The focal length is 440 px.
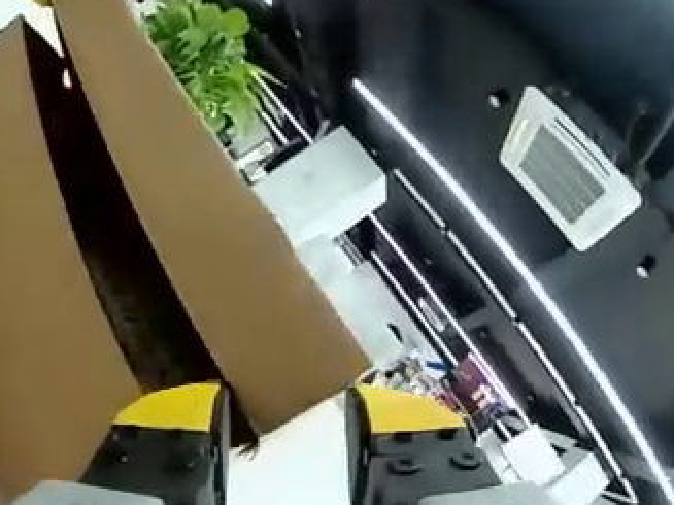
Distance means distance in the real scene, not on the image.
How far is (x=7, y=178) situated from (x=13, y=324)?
0.233 ft

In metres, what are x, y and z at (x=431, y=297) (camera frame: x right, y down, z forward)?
(1.353, 0.661, 6.076)

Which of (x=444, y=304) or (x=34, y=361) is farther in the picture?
(x=444, y=304)

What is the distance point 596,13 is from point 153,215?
238.9 cm

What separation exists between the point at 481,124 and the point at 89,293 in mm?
3462

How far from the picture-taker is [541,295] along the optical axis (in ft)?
13.066

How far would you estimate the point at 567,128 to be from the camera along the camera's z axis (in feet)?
7.023

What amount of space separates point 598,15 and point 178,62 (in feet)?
6.838

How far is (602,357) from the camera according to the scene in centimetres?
362.1

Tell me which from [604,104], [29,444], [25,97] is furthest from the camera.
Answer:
[604,104]

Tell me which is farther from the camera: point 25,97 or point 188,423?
point 25,97

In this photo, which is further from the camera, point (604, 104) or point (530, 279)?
point (530, 279)

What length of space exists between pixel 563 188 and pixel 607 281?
105.1 cm

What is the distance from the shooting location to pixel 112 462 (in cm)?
6.9

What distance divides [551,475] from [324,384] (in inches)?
151.18

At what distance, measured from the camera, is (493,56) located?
2.565 m

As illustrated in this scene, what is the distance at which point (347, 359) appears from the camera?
123 mm

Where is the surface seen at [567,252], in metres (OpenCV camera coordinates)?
(1.919, 0.061, 3.242)

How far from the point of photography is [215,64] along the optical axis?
0.756 metres

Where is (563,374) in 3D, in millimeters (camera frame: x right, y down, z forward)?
(2786, 1549, 4651)

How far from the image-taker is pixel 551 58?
85.03 inches

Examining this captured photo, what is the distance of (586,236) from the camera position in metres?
2.587

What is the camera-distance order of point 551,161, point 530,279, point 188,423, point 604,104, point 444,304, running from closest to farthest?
point 188,423 < point 604,104 < point 551,161 < point 530,279 < point 444,304
